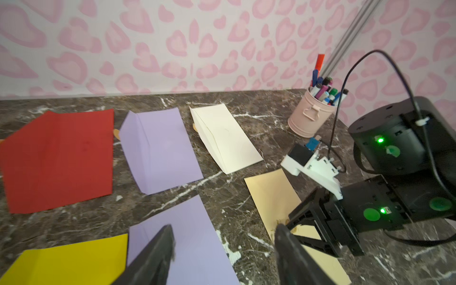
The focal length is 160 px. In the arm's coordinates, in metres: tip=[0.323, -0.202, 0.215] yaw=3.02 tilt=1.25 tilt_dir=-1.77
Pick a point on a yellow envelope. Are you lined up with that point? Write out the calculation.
Yellow envelope: at (89, 262)
Spot straight below the gripper: (189, 277)
Gap right in the picture ≈ -0.141 m
Gap up in the picture ≈ 0.011 m
Picture right, in the arm's axes = (cos(yaw), sin(yaw)) = (cos(3.02), sin(3.02)) = (-0.993, 0.121)
Picture up, in the arm's axes = (-sin(yaw), cos(yaw)) = (-0.121, -0.993)
Move = gap right · picture right + gap up · picture up = -0.141 · (-0.993, 0.121) + 0.011 · (-0.121, -0.993) = (0.139, -0.028) m
Target = tip + move = (0.323, -0.202) + (0.139, -0.028) = (0.462, -0.230) m
Distance to move = √(0.139² + (-0.028)²) = 0.142 m
Lined up (within 0.02 m)? 0.142 ≥ 0.02, so no
